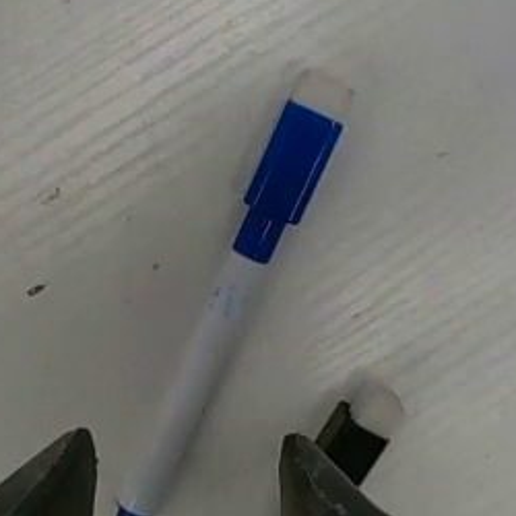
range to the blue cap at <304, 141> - 16.6 cm
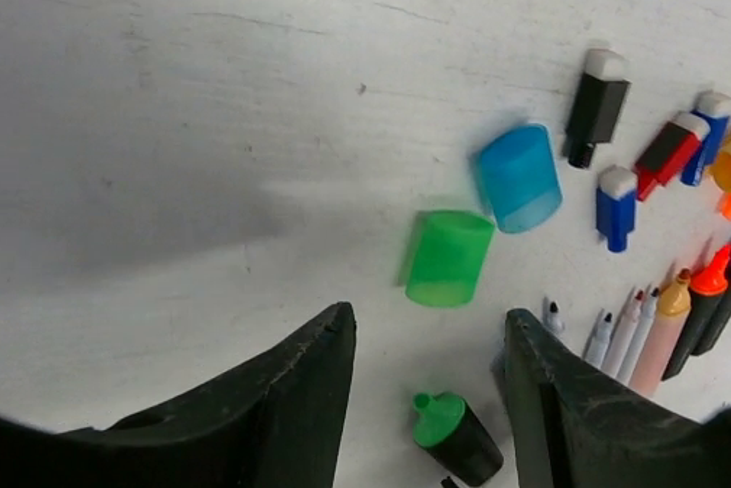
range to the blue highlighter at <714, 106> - 23.4 cm
